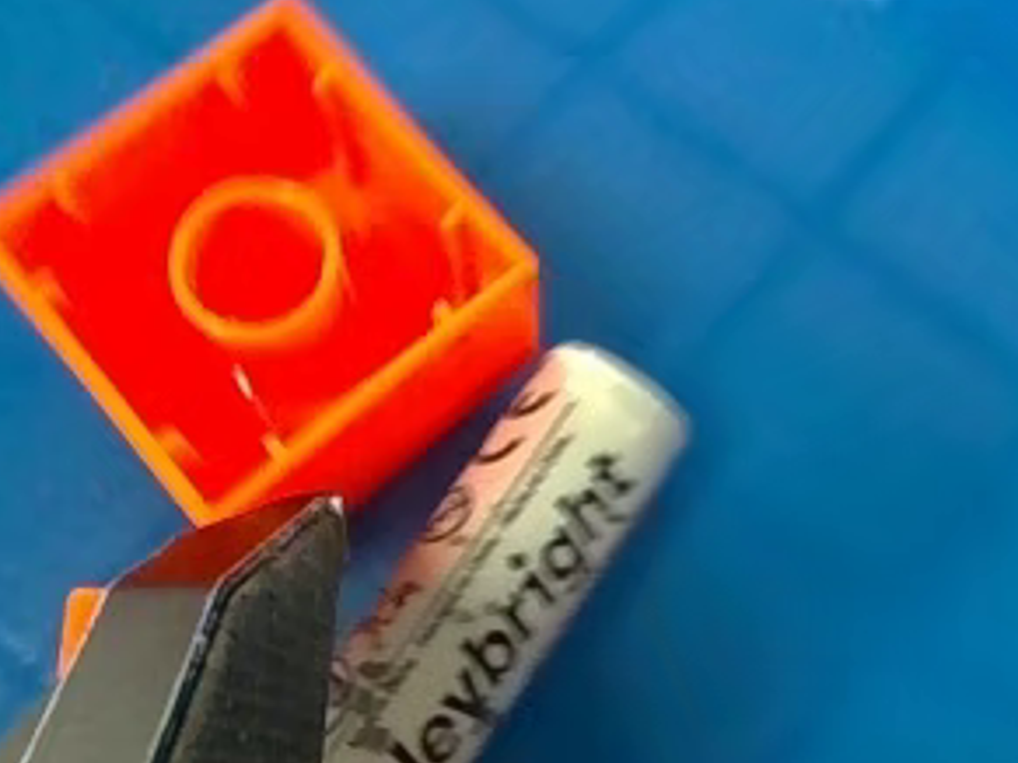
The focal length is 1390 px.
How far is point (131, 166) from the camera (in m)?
0.114
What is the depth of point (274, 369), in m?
0.119
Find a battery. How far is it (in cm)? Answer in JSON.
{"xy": [533, 516], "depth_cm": 12.0}
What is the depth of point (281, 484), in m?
0.111
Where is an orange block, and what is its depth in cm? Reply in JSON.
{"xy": [264, 271], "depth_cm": 12.1}
